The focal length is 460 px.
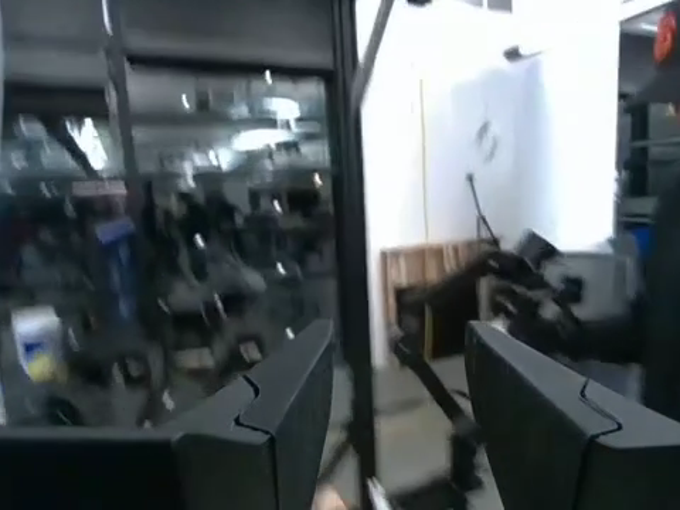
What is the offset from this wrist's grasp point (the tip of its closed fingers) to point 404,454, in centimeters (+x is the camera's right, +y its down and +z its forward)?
(36.5, 114.5, 254.6)

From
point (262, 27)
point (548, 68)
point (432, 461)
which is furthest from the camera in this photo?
point (262, 27)

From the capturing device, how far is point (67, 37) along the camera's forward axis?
9.529ft

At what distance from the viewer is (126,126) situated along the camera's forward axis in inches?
123.38

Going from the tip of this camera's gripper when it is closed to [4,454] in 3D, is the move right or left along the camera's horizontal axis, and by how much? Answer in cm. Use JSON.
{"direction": "left", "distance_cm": 4.0}

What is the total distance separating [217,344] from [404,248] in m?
3.08

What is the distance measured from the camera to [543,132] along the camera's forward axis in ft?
10.21

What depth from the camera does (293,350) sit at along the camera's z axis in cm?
8.6

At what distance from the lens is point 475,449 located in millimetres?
961

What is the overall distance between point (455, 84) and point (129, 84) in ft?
7.64

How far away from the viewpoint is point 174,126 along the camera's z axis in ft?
11.13

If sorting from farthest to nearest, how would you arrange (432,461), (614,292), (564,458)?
(432,461)
(614,292)
(564,458)

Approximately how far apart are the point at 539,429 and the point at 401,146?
3.47 metres

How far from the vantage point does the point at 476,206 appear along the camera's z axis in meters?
3.63

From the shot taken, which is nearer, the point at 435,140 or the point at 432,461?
the point at 432,461

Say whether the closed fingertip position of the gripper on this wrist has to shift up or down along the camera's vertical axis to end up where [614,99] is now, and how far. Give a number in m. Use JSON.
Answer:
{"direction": "up", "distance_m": 1.011}

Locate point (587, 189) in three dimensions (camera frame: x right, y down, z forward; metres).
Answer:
(1.669, -0.445, 3.028)

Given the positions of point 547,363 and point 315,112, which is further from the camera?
point 315,112

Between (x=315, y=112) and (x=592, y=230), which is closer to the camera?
(x=592, y=230)

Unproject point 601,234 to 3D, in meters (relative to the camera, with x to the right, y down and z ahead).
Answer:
(1.782, -0.140, 3.051)

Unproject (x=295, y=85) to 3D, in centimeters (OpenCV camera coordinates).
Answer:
(-34.9, -133.5, 363.8)

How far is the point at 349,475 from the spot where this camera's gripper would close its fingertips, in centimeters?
86.3

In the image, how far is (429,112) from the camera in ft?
11.19

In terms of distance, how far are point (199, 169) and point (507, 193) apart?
232.5 centimetres

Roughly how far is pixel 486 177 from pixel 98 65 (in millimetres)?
2809

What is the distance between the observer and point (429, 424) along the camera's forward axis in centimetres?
295.8

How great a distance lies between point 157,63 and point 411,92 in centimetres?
178.4
